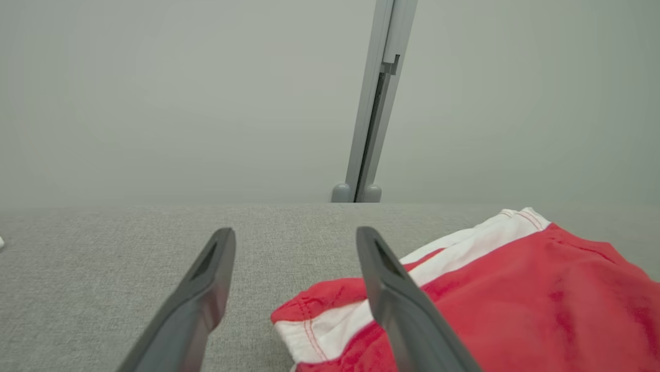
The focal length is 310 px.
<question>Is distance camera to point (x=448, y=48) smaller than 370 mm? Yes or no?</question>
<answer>No.</answer>
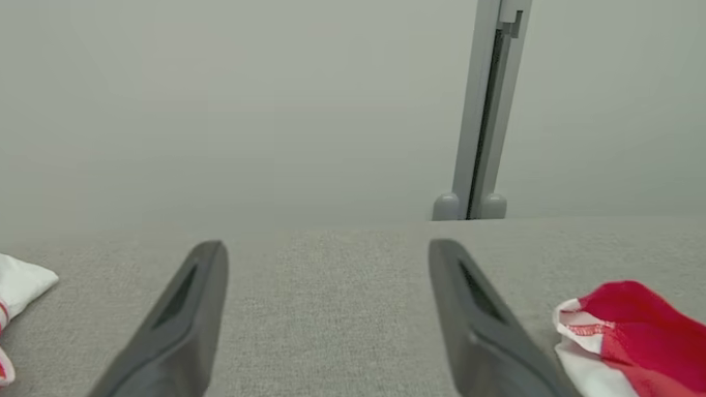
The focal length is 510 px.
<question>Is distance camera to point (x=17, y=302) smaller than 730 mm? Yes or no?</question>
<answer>Yes.</answer>
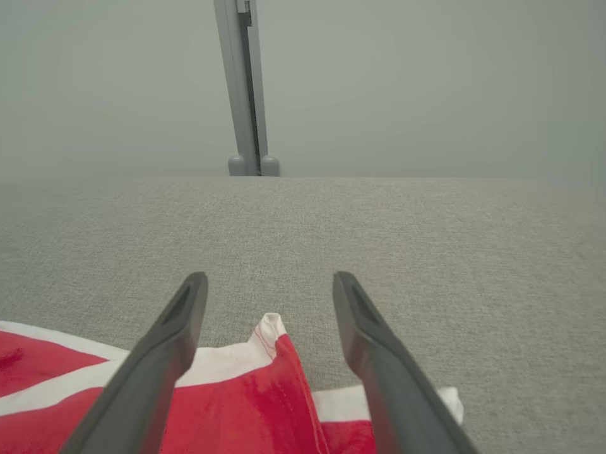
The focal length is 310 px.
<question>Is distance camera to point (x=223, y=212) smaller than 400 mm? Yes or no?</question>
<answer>Yes.</answer>
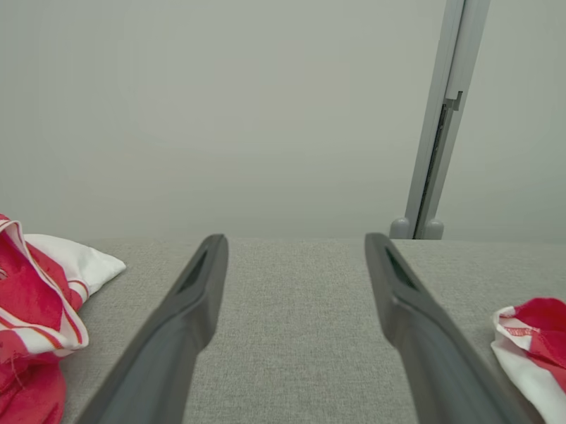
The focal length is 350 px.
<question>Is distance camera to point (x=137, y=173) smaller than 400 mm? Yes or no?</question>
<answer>No.</answer>
